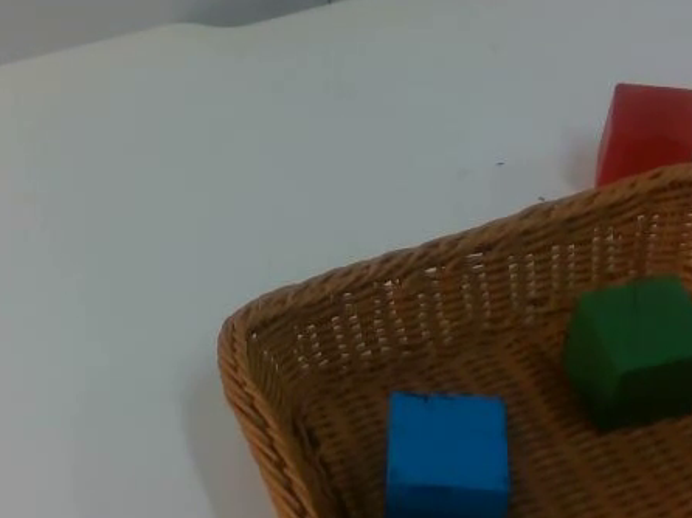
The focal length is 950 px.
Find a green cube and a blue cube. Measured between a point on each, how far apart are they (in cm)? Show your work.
Green cube: pixel (641, 351), depth: about 42.6 cm
Blue cube: pixel (447, 469), depth: about 39.2 cm
Gap in the image plane: about 10.4 cm
Depth gap = 42.6 - 39.2 = 3.4 cm
Straight-line distance = sqrt(gap in the image plane^2 + depth gap^2) = sqrt(10.4^2 + 3.4^2) = 10.9 cm
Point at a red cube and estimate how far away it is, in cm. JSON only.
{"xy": [649, 131], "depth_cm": 54.4}
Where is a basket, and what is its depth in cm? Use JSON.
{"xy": [275, 433], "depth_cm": 40.8}
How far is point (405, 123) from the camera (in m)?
0.647
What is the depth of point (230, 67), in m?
0.707
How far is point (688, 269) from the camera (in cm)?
51.0
